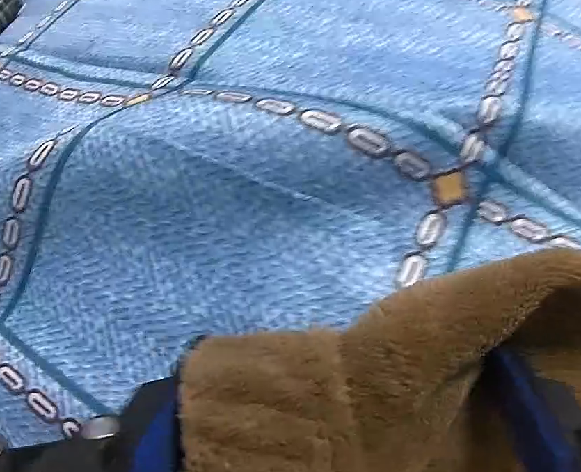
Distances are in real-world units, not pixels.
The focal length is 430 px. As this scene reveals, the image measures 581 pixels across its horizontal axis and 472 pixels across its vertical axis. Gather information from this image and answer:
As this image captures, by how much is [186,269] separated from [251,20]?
125mm

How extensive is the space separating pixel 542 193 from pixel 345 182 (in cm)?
7.4

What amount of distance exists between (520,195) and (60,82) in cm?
21.6

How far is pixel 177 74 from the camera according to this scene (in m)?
0.18

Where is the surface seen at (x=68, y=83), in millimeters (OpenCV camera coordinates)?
(-113, -74, 184)

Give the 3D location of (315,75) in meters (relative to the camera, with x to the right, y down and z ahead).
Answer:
(0.009, -0.063, 0.162)

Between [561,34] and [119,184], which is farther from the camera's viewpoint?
[561,34]

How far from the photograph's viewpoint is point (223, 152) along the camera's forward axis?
0.459ft

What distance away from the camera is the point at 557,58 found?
16.1 cm

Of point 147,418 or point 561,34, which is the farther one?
point 561,34

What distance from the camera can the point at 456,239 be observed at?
0.436 feet

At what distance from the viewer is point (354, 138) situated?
13.6 cm

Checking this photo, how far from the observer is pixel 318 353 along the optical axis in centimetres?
8.5

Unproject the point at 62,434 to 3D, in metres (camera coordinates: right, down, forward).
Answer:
(-0.077, 0.064, 0.115)

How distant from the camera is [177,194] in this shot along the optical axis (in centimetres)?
13.9

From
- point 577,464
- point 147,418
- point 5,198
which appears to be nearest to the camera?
point 577,464

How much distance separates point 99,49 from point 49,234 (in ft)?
0.37

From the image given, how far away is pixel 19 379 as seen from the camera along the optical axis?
122mm

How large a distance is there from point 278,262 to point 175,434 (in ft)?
0.22

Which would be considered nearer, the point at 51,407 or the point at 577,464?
the point at 577,464

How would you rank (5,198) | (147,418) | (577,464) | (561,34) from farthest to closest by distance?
1. (561,34)
2. (5,198)
3. (147,418)
4. (577,464)

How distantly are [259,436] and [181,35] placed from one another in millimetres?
182

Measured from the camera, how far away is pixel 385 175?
139mm
